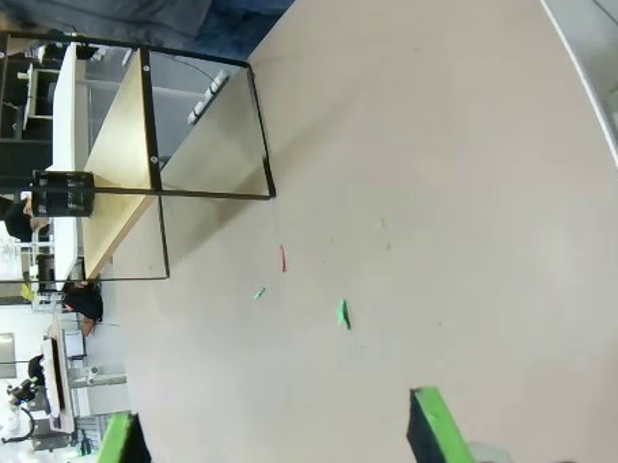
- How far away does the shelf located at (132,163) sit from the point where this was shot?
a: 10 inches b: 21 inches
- b
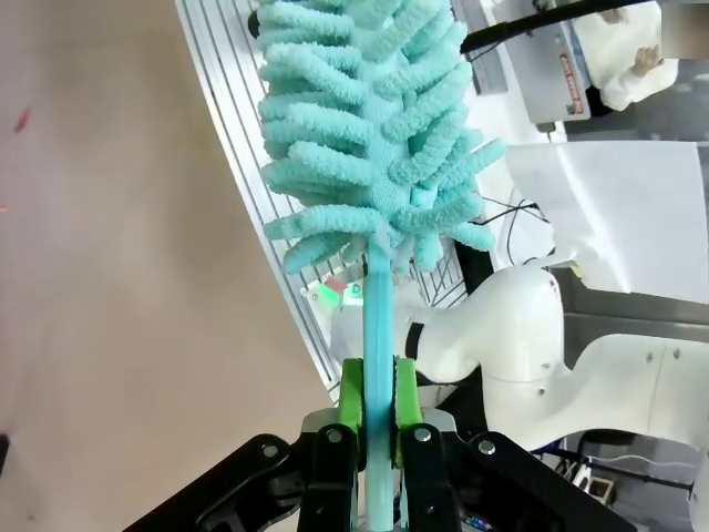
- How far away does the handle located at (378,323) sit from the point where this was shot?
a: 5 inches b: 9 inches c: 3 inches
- a
